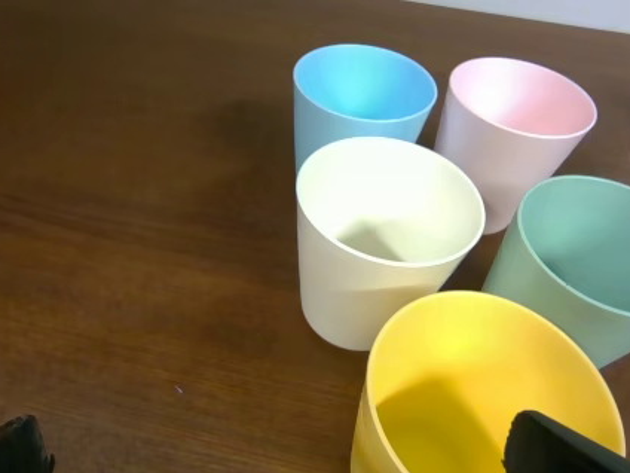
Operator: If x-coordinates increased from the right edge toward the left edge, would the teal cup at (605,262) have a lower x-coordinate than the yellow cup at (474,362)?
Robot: Yes
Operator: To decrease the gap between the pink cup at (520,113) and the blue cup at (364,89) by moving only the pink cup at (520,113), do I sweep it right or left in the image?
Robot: Left
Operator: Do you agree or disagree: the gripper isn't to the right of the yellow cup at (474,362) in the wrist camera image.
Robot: Agree
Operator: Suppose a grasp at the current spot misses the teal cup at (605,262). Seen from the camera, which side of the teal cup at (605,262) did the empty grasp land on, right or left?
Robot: Left
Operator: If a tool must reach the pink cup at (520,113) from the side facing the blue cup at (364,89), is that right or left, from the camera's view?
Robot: Left
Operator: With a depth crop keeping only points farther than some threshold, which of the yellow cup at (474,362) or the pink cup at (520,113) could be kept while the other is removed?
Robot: The pink cup
